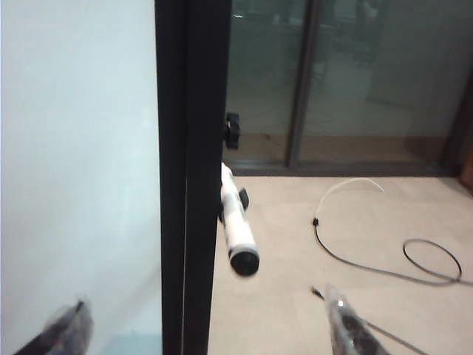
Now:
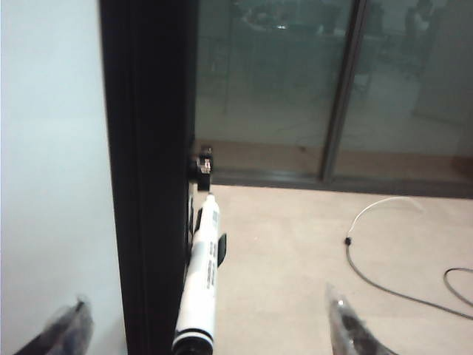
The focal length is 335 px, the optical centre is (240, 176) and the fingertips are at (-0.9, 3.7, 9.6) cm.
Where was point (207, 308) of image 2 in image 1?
[248, 233]
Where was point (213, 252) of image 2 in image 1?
[239, 199]
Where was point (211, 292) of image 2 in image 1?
[246, 224]
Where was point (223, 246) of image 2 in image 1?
[245, 196]
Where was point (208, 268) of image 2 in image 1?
[240, 209]
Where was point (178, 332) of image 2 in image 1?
[232, 250]
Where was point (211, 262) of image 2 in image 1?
[240, 205]
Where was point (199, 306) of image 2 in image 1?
[242, 232]
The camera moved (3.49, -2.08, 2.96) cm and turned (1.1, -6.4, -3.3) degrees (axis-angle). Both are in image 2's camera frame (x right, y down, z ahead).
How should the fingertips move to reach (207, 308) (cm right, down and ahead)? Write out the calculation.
Match in image 1: (248, 233)
Lens distortion: small
Without the rotation = (248, 233) rotated by (-1.1, 6.4, 3.3) degrees = (282, 242)
Shift in x = 282 − 207 = 75 px
Pixels from centre = 282 − 240 = 42 px
Depth = (focal length × move right − pixels from centre × move ahead) / shift = (335 × 3.49 − 42 × 2.96) / 75 = (1169.15 − 124.32) / 75 = 1044.83 / 75 = 13.9 cm
Right of the camera = (x − centre x) × depth / focal length = (207 − 240) × 13.9 / 335 = -1.4 cm
Down from the camera = (y − centre y) × depth / focal length = (308 − 176) × 13.9 / 335 = 5.5 cm
Offset = (right, down, depth) − fingertips = (-1.4, 5.5, 13.9) − (-0.9, 3.7, 9.6) = (-0.5, 1.8, 4.3) cm
If I closed now, would that point be between the fingertips? no
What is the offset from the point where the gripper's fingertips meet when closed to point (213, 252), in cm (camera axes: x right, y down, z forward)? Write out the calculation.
Match in image 1: (239, 199)
Lens distortion: small
Without the rotation = (239, 199) rotated by (-1.1, 6.4, 3.3) degrees = (275, 207)
Shift in x = 275 − 213 = 62 px
Pixels from centre = 275 − 240 = 35 px
Depth = (focal length × move right − pixels from centre × move ahead) / shift = (335 × 3.49 − 35 × 2.96) / 62 = (1169.15 − 103.6) / 62 = 1065.55 / 62 = 17.2 cm
Right of the camera = (x − centre x) × depth / focal length = (213 − 240) × 17.2 / 335 = -1.4 cm
Down from the camera = (y − centre y) × depth / focal length = (252 − 176) × 17.2 / 335 = 3.9 cm
Offset = (right, down, depth) − fingertips = (-1.4, 3.9, 17.2) − (-0.9, 3.7, 9.6) = (-0.5, 0.2, 7.6) cm
If I closed now, would that point be between the fingertips? no
